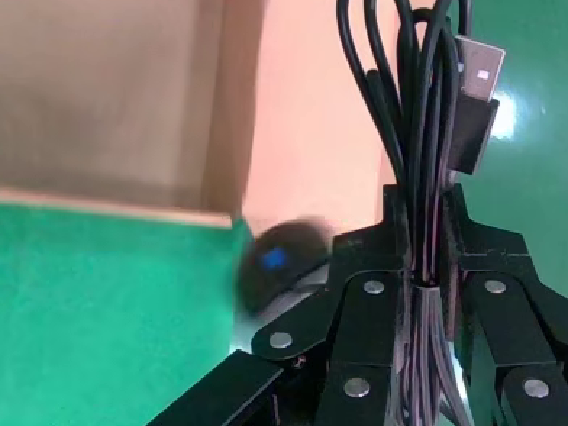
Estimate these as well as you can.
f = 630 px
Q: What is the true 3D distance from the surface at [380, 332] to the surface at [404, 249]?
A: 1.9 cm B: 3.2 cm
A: B
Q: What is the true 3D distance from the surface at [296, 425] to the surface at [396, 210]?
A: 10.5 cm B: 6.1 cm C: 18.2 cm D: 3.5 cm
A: B
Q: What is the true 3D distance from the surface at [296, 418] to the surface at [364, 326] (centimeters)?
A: 1.8 cm
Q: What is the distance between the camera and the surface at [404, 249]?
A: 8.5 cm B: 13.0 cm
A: B
